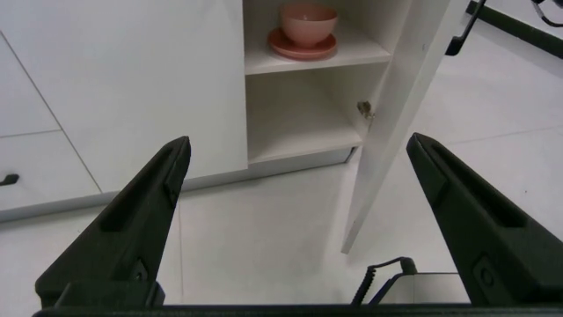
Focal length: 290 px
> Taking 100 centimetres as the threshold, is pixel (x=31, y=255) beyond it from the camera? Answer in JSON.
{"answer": false}
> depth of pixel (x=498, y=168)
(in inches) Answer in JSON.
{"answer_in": 42.6}
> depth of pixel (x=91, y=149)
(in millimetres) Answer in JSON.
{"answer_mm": 641}
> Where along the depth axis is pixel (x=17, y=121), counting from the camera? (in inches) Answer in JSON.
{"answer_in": 22.1}
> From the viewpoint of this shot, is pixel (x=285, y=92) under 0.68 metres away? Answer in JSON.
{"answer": false}
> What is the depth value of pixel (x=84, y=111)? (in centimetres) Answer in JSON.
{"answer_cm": 58.1}
